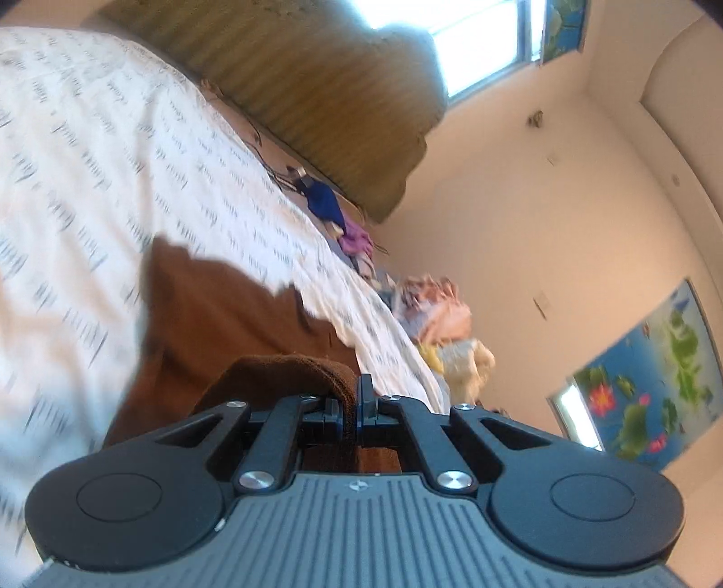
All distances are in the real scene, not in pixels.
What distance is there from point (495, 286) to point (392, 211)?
0.883m

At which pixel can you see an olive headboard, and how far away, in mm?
[326,104], 1116 mm

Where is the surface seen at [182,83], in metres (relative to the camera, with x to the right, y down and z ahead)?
(-0.309, -0.391, 0.442)

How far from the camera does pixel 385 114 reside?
4.363ft

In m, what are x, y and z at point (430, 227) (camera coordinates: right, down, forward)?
(0.518, -0.541, 2.296)

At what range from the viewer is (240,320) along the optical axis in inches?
12.84

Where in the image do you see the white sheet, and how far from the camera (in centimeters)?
[91, 181], 20.9 centimeters

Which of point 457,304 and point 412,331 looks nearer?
point 412,331

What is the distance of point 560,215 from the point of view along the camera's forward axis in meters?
2.003

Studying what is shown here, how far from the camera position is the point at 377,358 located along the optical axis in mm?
624

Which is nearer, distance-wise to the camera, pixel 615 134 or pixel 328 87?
pixel 328 87

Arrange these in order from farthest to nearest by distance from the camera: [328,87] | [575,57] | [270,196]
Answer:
[575,57], [328,87], [270,196]

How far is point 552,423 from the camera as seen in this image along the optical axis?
74.57 inches

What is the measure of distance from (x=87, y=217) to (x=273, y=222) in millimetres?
359

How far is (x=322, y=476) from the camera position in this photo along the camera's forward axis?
0.063 m

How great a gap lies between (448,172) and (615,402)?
79.71 inches

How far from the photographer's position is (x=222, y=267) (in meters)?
0.342

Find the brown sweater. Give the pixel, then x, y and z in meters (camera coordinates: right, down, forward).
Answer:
(217, 317), at (-0.125, 0.011, 0.284)

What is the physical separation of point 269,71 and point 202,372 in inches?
39.84

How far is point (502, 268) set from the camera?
2.117m

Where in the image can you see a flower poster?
(655, 376)
